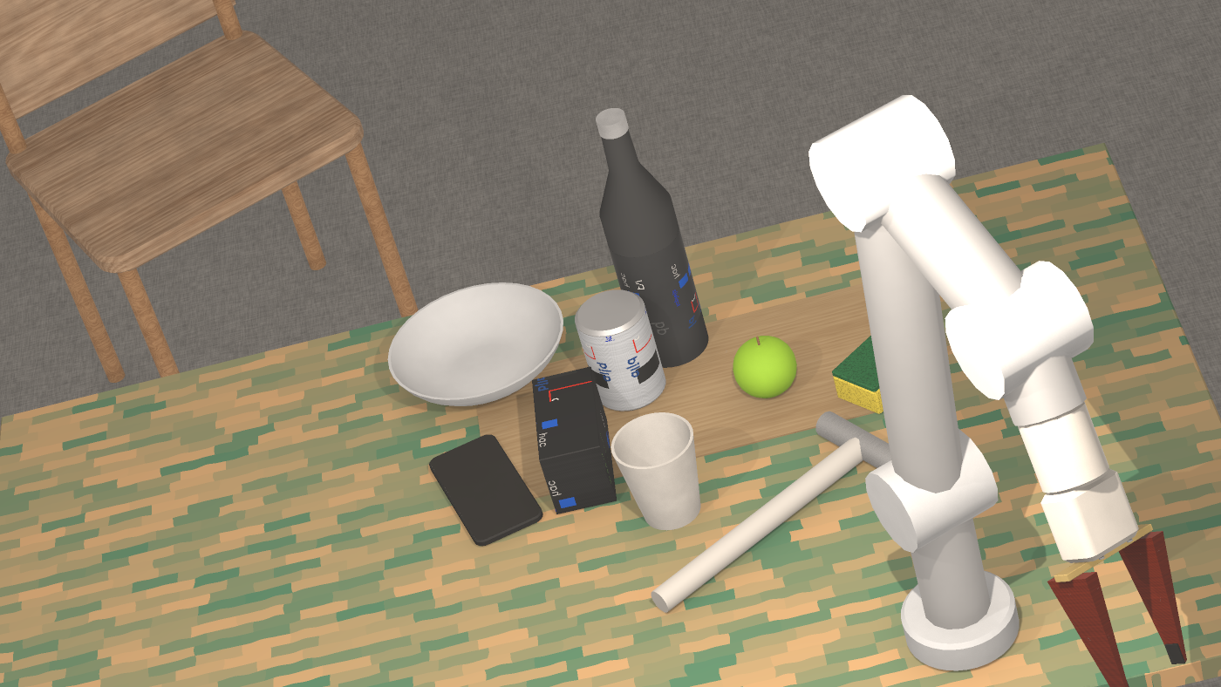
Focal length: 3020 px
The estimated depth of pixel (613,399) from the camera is 3.14 metres.
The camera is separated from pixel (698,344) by 3.19 metres.
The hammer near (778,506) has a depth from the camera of 2.95 metres.
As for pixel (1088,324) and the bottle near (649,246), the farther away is the bottle near (649,246).
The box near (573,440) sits 3.01 metres from the camera.
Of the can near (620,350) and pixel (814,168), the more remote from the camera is the can near (620,350).
